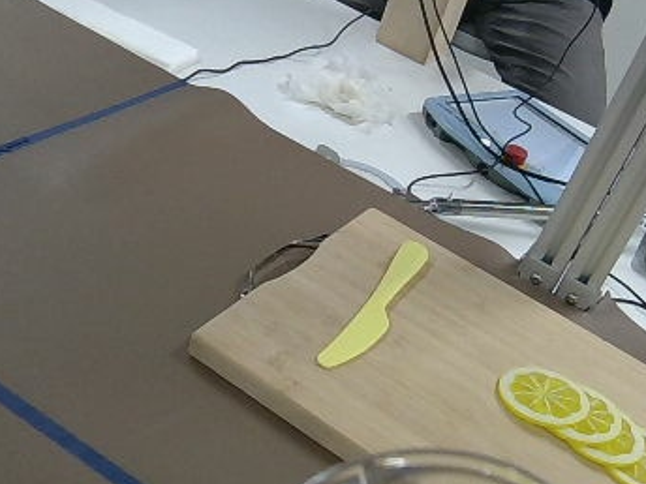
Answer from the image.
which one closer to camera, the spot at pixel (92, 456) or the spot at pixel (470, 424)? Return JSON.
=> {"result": "spot at pixel (92, 456)"}
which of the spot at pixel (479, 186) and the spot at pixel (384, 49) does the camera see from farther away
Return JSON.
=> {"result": "spot at pixel (384, 49)"}
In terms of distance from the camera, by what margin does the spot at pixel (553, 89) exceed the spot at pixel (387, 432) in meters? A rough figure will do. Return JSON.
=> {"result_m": 0.95}
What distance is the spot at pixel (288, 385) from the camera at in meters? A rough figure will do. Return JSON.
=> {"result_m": 0.51}
